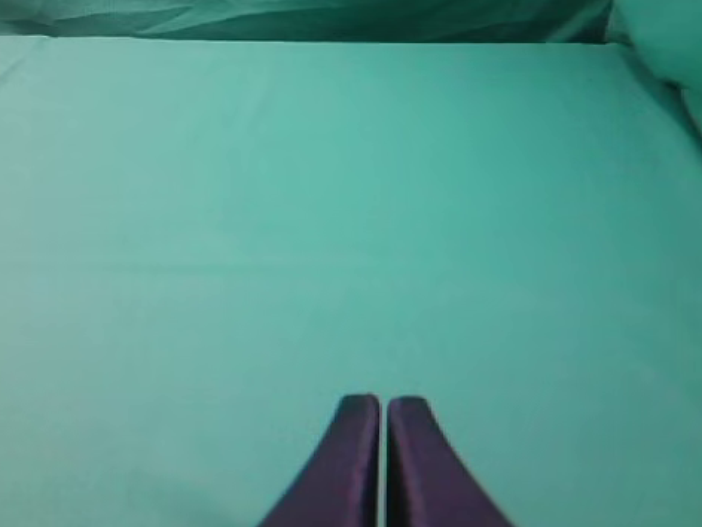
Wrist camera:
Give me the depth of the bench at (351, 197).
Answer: 45.4 centimetres from the camera.
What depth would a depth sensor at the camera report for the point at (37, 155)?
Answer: Looks like 50.9 centimetres.
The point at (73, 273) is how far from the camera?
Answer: Close to 40.2 centimetres.
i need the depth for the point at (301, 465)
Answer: Maybe 29.8 centimetres.
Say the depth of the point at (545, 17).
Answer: Roughly 67.5 centimetres from the viewpoint.
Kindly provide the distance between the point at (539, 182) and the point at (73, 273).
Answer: Roughly 28.2 centimetres in a straight line.
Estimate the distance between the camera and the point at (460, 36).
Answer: Close to 69.9 centimetres.
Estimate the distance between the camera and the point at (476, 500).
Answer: It's 8.5 centimetres away.
